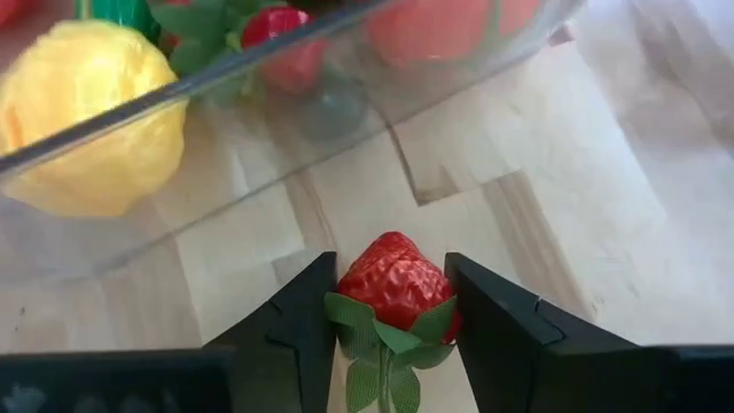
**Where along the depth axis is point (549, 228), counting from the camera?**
Depth: 139 millimeters.

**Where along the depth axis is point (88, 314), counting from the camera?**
Depth: 129 millimeters.

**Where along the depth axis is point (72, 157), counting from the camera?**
Depth: 93 millimeters.

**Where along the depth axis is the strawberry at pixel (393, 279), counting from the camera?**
Depth: 87 millimeters.

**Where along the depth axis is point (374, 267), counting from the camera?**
Depth: 89 millimeters.

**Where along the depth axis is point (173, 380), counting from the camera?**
Depth: 34 millimeters.

